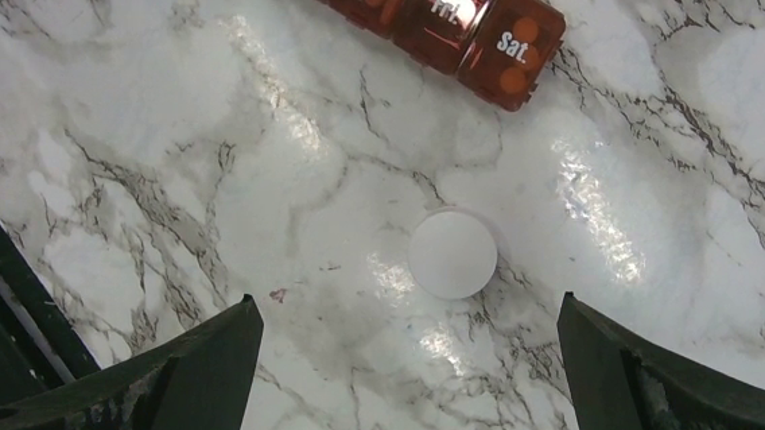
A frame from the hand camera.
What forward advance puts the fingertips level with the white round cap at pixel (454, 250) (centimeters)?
Still 6 centimeters.

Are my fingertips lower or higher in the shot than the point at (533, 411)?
In the shot, the fingertips appear higher than the point at (533, 411).

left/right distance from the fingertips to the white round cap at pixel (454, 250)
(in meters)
0.02 meters to the right, approximately.

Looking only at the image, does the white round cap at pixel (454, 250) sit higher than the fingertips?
Yes.

